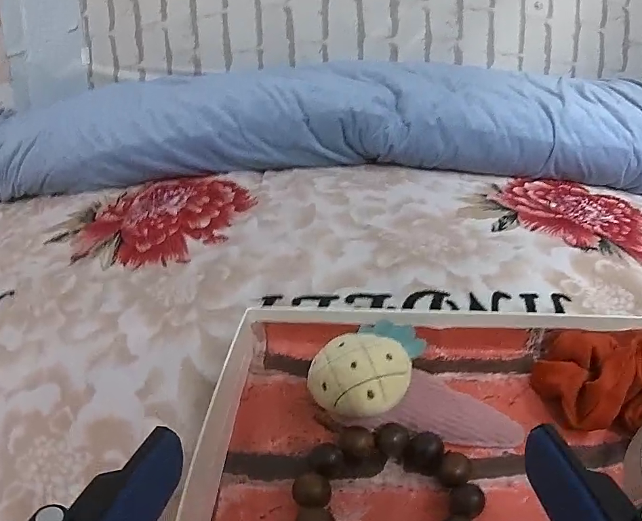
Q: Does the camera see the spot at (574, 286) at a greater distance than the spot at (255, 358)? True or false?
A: True
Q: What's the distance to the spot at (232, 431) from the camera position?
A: Around 22.8 cm
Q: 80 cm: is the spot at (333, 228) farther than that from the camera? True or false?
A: False
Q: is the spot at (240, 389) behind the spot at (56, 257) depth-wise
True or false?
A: False
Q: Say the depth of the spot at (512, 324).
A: Around 26.9 cm
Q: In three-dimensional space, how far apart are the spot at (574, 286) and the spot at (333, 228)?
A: Around 25.8 cm
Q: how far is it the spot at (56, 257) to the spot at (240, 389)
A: Around 36.2 cm
